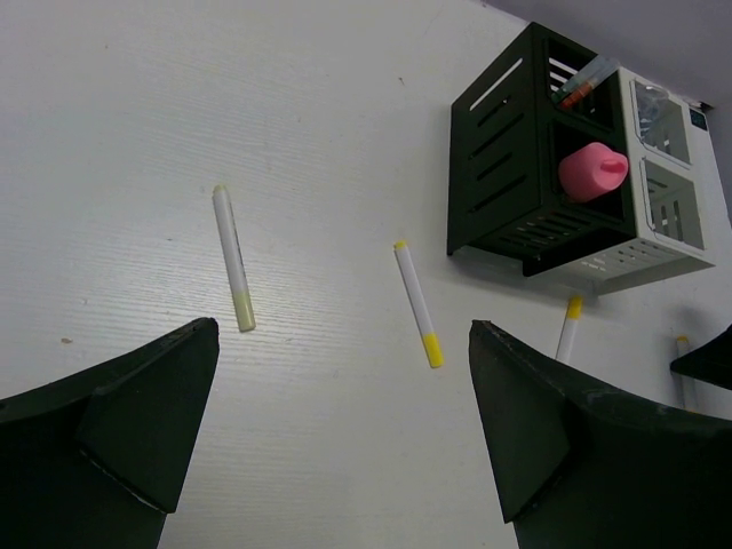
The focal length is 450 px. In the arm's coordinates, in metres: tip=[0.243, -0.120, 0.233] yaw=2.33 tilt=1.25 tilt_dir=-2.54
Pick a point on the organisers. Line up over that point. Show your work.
Organisers: pixel (503, 160)
Where the gripper would land: (226, 385)
Error right in the picture ≈ 0.208 m
Error up in the picture ≈ 0.198 m
Picture right, in the arm's axes = (cos(yaw), sin(yaw)) = (cos(2.33), sin(2.33)) = (-0.688, 0.725)
Picture up, in the arm's axes = (-sin(yaw), cos(yaw)) = (-0.725, -0.688)
Move = error right × picture right + error up × picture up = 0.208 × (-0.688, 0.725) + 0.198 × (-0.725, -0.688) = (-0.287, 0.015) m
New position = tip + move = (0.243, -0.120) + (-0.287, 0.015) = (-0.044, -0.105) m
Length of the move = √((-0.287)² + 0.015²) = 0.287 m
Lined up before the move (within 0.02 m)? 0.287 ≥ 0.02, so no
